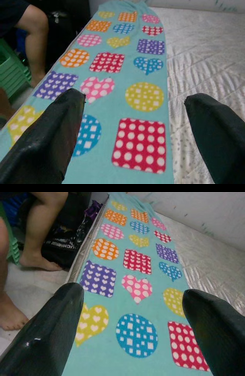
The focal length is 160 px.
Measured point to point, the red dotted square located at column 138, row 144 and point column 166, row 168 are 8.6 cm apart.
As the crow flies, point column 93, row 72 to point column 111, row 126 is 26.0 cm.
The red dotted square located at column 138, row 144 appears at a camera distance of 41.5 cm.
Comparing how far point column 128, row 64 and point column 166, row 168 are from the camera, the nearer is point column 166, row 168.
